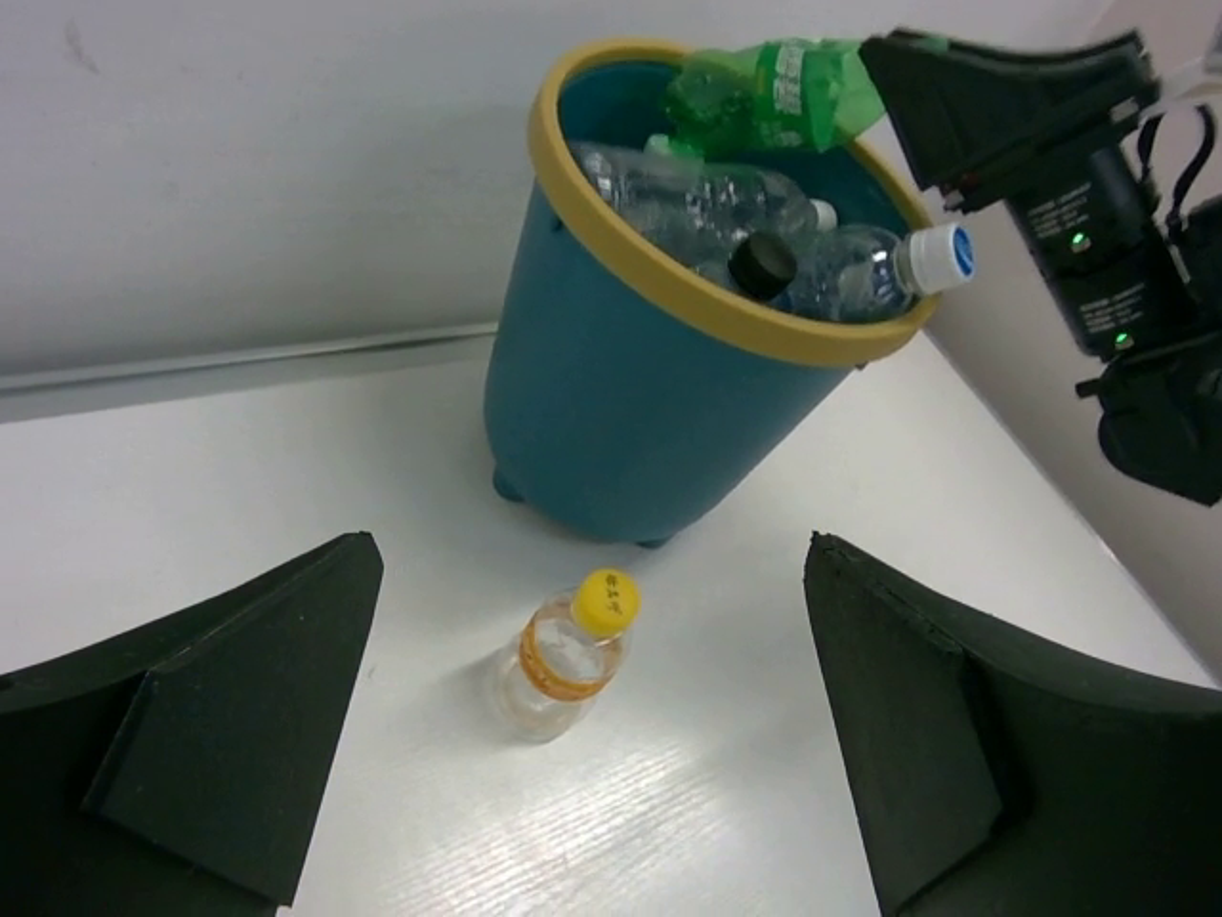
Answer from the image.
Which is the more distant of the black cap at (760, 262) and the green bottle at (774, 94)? the green bottle
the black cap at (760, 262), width roughly 0.030 m
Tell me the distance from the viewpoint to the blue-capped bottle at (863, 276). roughly 0.374 m
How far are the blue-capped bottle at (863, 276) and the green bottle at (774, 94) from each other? roughly 0.142 m
